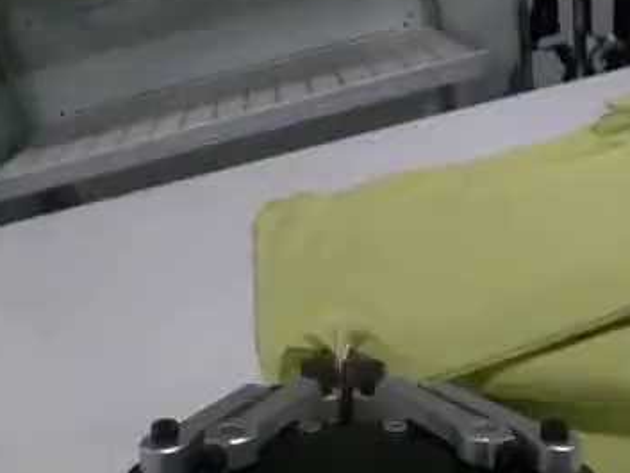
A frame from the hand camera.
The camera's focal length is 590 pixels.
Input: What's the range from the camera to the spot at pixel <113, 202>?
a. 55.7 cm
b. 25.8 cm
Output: a
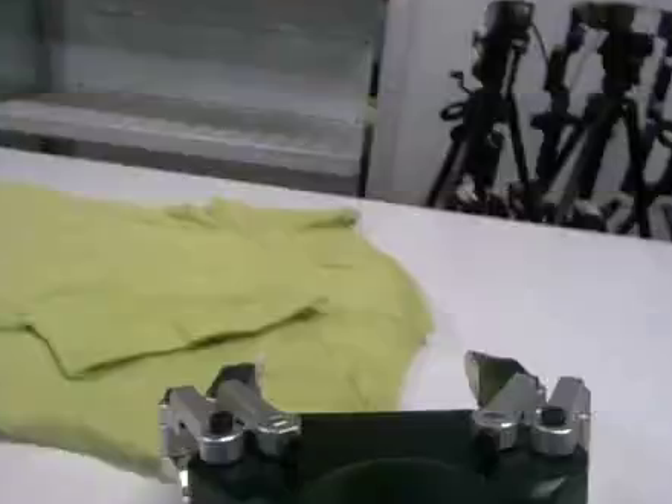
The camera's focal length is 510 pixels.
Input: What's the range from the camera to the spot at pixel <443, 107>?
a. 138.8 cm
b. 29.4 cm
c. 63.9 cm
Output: a
